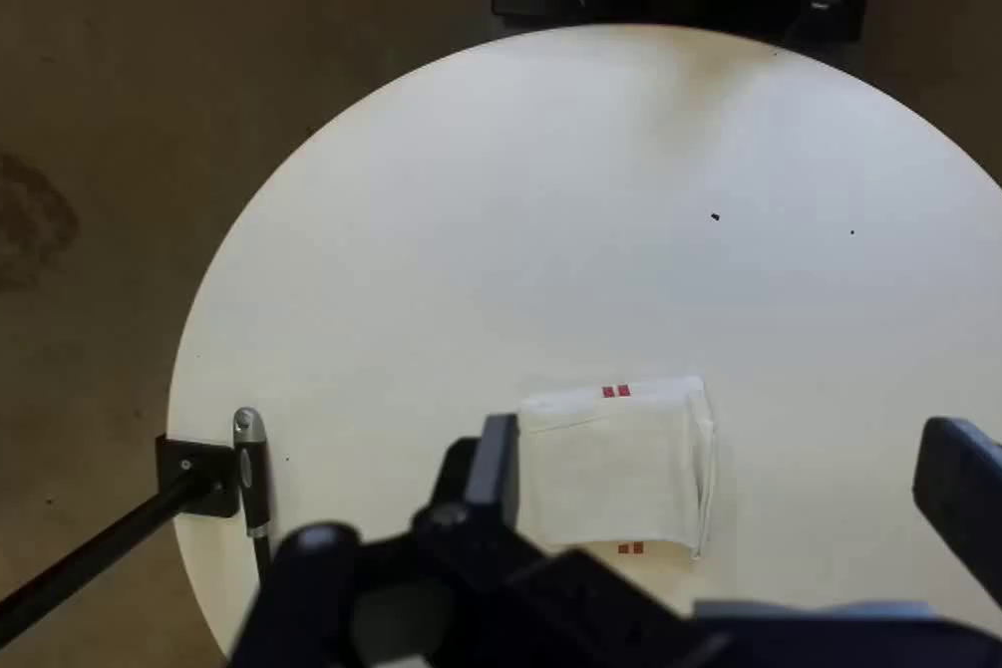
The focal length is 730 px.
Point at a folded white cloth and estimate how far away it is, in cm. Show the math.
Position in the image: (608, 473)
Endpoints: (615, 543), (617, 387)
Size in the image = sqrt((617 - 615)^2 + (543 - 387)^2) = 156 px
Actual size: about 15.3 cm
Distance from the camera = focal length * actual size / size in the image = 730 * 15.3 / 156 = 71.6 cm
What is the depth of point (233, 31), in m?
1.343
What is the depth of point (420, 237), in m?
0.667
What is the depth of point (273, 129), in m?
1.383
